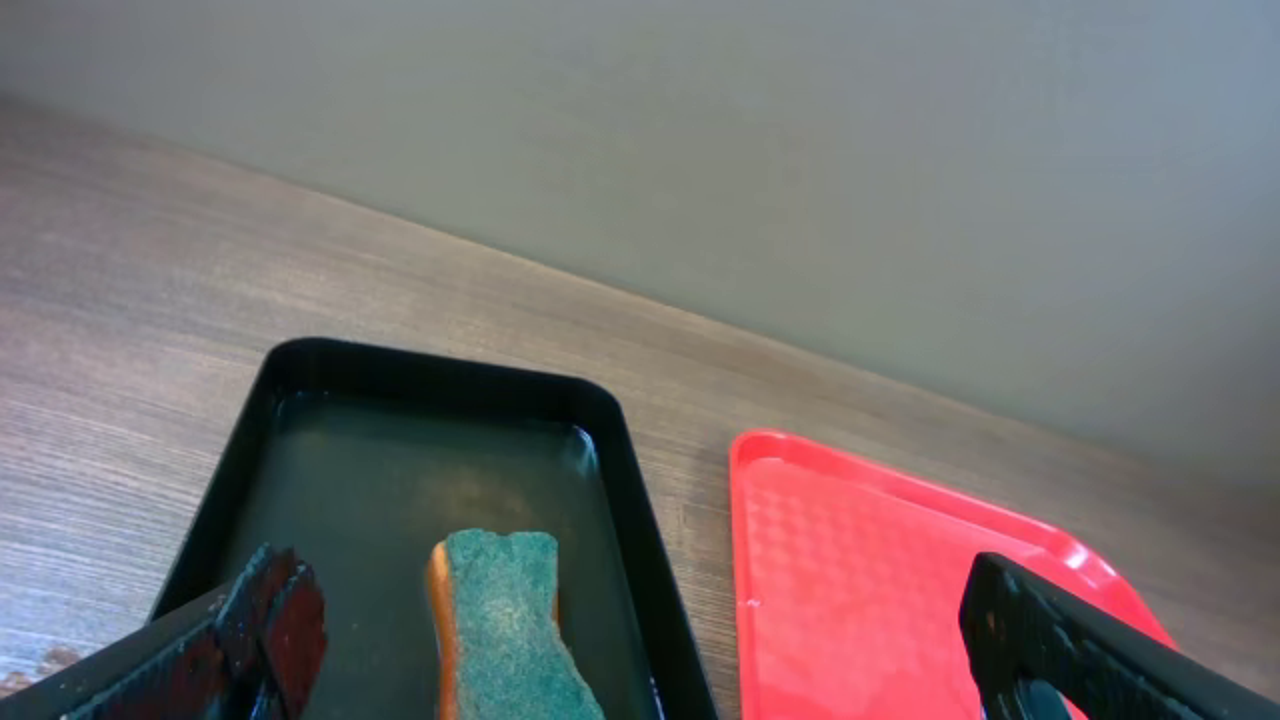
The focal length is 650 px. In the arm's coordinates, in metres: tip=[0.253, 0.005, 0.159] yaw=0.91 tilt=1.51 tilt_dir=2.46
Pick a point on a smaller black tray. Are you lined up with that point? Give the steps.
Smaller black tray: at (381, 451)
Where the gripper would land if lowered straight down: below the image
Gap right in the image ≈ -0.085 m
Gap up in the image ≈ 0.204 m
Image right, in the arm's axes = (cos(yaw), sin(yaw)) = (cos(0.91), sin(0.91)) = (0.614, 0.790)
Image up, in the arm's axes = (-sin(yaw), cos(yaw)) = (-0.790, 0.614)
Move = gap right × image right + gap up × image up = -0.085 × (0.614, 0.790) + 0.204 × (-0.790, 0.614) = (-0.213, 0.058) m
New position = tip + move = (0.253, 0.005) + (-0.213, 0.058) = (0.040, 0.063) m
Distance to move = √((-0.213)² + 0.058²) = 0.221 m
Lined up (within 0.02 m)? 0.221 ≥ 0.02, so no
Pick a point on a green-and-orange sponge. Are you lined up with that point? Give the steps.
Green-and-orange sponge: at (509, 621)
Where the gripper would land if lowered straight down: below the image
Gap right in the image ≈ -0.004 m
Gap up in the image ≈ 0.102 m
Image right, in the arm's axes = (cos(yaw), sin(yaw)) = (cos(0.91), sin(0.91)) = (0.614, 0.790)
Image up, in the arm's axes = (-sin(yaw), cos(yaw)) = (-0.790, 0.614)
Move = gap right × image right + gap up × image up = -0.004 × (0.614, 0.790) + 0.102 × (-0.790, 0.614) = (-0.083, 0.059) m
New position = tip + move = (0.253, 0.005) + (-0.083, 0.059) = (0.170, 0.064) m
Distance to move = √((-0.083)² + 0.059²) = 0.102 m
Lined up (within 0.02 m)? 0.102 ≥ 0.02, so no
